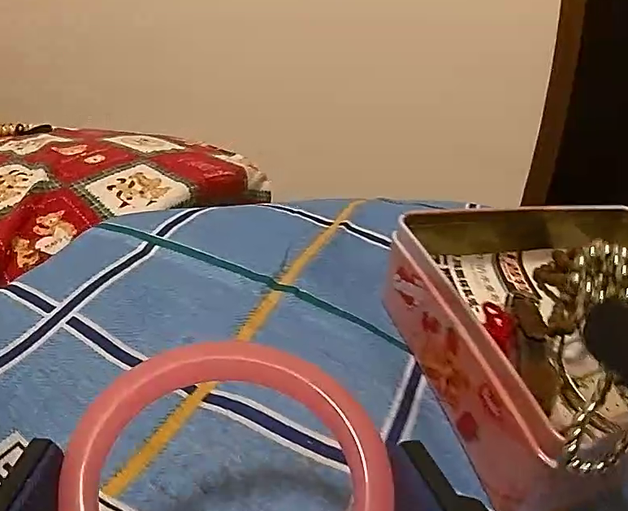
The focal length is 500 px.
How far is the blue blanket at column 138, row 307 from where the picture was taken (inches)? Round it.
9
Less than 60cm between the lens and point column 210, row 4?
No.
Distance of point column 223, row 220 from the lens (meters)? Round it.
0.30
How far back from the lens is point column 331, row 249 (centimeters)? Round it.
29
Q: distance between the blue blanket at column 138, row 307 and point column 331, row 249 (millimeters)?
115
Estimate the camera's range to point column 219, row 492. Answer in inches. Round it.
6
